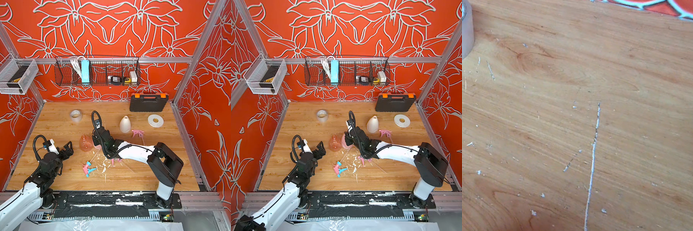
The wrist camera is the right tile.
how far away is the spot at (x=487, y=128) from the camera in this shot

28.3 cm

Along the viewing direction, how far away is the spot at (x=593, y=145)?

30.1 cm

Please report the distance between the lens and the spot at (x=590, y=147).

29.8 cm

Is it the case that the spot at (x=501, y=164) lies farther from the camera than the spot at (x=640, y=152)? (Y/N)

N

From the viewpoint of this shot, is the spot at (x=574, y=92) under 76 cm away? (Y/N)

Y

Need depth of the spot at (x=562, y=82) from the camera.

34.3 cm

